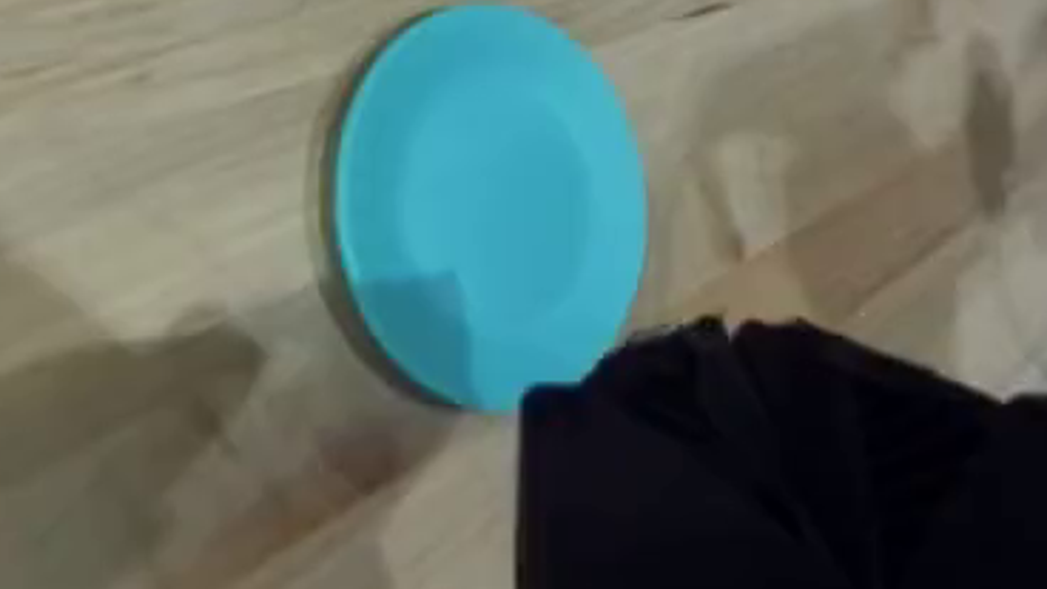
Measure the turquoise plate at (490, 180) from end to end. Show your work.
True size ≈ 11.4 cm
Edges: (489, 7), (489, 411)
Size in the image = 411 - 7 = 404 px
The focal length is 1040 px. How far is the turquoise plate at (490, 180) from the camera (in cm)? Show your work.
Depth = focal length · true size / size in the image = 1040 · 11.4 / 404 = 29.3 cm
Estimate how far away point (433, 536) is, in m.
0.286
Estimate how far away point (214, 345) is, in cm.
24.6
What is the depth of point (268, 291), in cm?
25.5
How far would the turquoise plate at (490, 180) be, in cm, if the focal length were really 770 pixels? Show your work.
Depth = focal length · true size / size in the image = 770 · 11.4 / 404 = 21.7 cm
